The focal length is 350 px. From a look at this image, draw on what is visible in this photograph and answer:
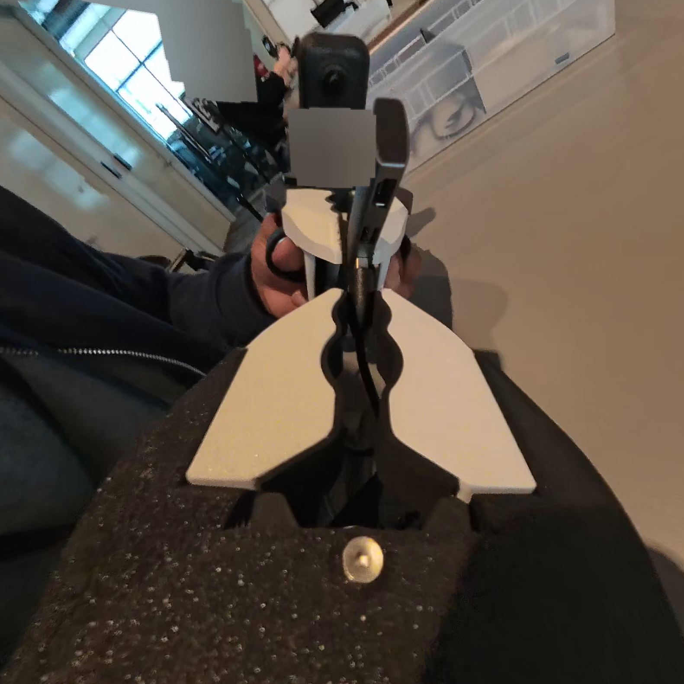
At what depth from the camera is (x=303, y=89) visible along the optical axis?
21.3 cm

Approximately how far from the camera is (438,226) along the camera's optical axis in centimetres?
31.0

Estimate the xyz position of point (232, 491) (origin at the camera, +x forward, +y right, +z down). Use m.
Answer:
(0.066, -0.019, 0.026)

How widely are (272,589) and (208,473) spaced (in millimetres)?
25

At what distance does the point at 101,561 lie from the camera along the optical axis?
0.06 meters

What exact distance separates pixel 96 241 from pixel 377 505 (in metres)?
2.94

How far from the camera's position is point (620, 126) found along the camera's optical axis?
0.24 m

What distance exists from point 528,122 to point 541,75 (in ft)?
0.23

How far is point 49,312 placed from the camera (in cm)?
25.8

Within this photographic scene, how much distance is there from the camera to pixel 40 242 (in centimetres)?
29.7

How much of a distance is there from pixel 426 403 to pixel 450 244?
240mm

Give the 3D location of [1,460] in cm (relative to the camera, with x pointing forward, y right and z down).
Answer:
(20.0, -17.7, 6.1)

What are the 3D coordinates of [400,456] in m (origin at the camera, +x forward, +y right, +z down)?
(0.072, 0.012, 0.023)

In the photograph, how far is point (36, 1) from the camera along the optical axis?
296.3 centimetres

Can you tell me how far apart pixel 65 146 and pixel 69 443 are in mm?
3392

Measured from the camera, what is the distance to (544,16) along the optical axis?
0.29m

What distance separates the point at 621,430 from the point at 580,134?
9.82 inches

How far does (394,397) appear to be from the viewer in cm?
8.2
